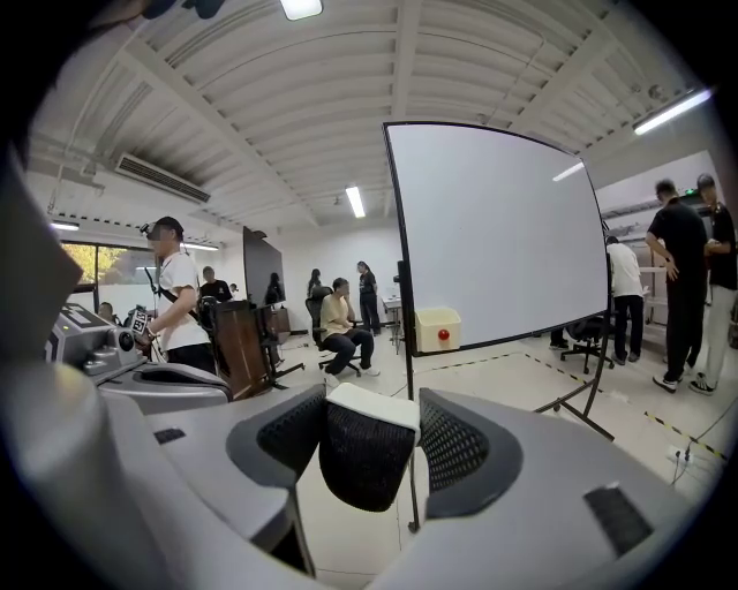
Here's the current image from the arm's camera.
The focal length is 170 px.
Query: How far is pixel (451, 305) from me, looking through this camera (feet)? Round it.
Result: Maybe 2 ft.
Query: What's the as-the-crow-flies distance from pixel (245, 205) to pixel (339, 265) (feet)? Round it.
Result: approx 8 ft
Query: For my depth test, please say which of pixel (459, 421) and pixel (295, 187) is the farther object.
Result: I think pixel (295, 187).
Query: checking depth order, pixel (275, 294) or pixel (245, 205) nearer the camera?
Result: It looks like pixel (275, 294) is nearer.
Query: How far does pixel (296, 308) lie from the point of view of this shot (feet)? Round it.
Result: Roughly 13 ft from the viewpoint.
